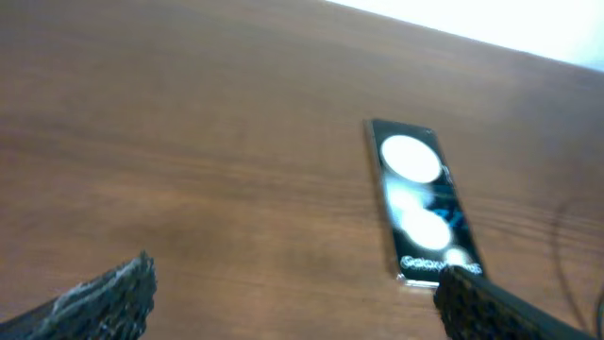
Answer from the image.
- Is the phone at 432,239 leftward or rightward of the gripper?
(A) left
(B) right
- B
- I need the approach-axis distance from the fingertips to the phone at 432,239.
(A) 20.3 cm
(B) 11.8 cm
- B
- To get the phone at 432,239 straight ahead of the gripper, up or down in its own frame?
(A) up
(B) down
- B
